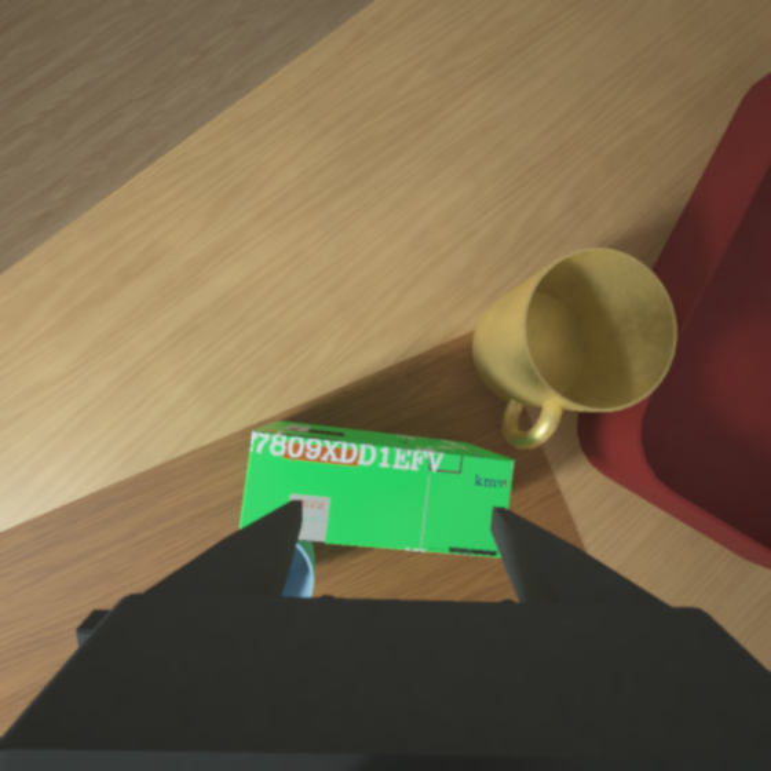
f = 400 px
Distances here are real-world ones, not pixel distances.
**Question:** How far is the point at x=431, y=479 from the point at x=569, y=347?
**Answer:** ~155 millimeters

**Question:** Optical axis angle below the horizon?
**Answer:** ~83°

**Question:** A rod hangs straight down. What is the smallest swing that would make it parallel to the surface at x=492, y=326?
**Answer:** ~2°

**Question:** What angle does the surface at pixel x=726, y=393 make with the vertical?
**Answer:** ~90°

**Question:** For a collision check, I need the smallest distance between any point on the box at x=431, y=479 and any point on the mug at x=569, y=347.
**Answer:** ~15 millimeters

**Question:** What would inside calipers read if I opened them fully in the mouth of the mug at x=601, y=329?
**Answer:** ~81 millimeters

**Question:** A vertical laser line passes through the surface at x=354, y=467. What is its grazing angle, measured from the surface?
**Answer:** ~90°

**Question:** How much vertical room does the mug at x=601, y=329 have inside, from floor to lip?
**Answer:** ~74 millimeters

